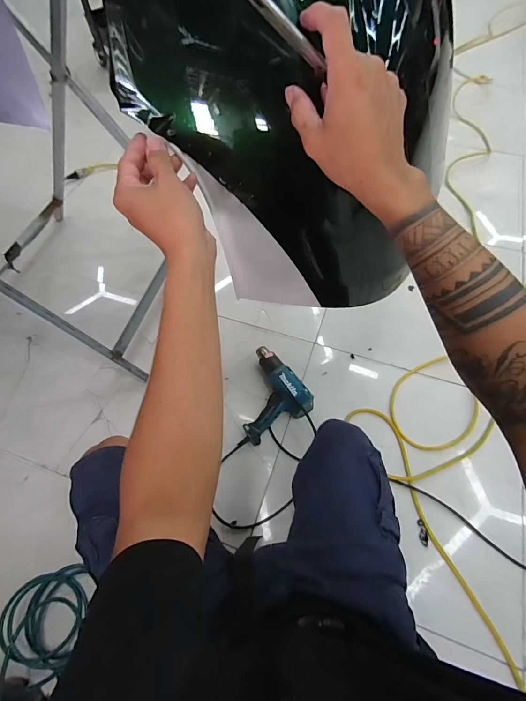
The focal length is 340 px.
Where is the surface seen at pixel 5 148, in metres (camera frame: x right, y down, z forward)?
(-0.996, -0.781, 1.317)

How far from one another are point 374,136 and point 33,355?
1185 millimetres

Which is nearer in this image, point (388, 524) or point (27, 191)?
point (388, 524)

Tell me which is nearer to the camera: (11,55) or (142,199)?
(142,199)

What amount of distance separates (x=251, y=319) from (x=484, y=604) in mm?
927

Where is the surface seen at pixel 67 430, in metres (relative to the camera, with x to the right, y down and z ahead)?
(-0.572, 0.234, 0.996)

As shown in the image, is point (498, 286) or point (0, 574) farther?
point (0, 574)

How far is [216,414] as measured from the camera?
0.300 m

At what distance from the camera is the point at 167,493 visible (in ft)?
0.860

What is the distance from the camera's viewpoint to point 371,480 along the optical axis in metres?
0.609

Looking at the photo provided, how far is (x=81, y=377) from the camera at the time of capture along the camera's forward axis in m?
1.058

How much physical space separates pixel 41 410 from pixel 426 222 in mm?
1137

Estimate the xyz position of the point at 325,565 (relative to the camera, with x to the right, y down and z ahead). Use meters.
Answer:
(0.092, 0.318, 0.505)

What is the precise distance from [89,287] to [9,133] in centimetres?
75.3

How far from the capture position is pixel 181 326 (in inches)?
11.33

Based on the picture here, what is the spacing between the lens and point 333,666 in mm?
397

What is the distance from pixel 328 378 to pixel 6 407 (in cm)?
96.4

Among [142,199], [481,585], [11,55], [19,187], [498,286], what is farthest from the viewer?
[19,187]

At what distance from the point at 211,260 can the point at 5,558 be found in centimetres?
102.1

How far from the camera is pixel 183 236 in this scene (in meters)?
0.283

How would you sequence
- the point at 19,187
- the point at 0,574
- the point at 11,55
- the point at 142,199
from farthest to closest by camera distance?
the point at 19,187 → the point at 0,574 → the point at 11,55 → the point at 142,199

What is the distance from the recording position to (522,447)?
0.252 metres

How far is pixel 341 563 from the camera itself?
0.510 m
